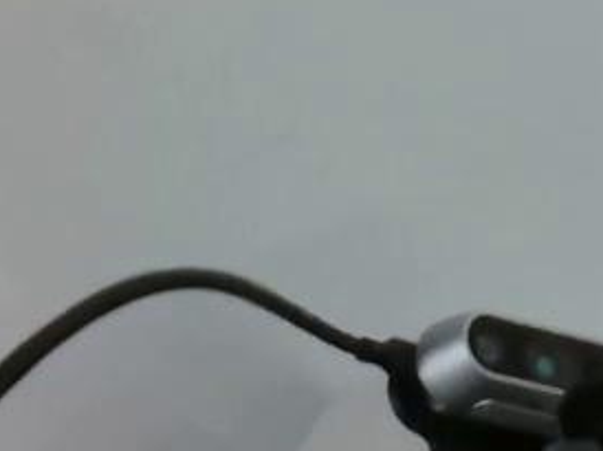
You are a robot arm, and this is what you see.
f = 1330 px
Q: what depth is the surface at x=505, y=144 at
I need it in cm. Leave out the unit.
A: 82.1
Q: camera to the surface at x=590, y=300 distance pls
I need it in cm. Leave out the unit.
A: 89.8
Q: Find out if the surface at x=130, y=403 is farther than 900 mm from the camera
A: Yes
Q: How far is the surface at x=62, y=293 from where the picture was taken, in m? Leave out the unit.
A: 1.280
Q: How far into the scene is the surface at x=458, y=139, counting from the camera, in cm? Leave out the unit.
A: 84.2
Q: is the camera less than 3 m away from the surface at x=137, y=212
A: Yes
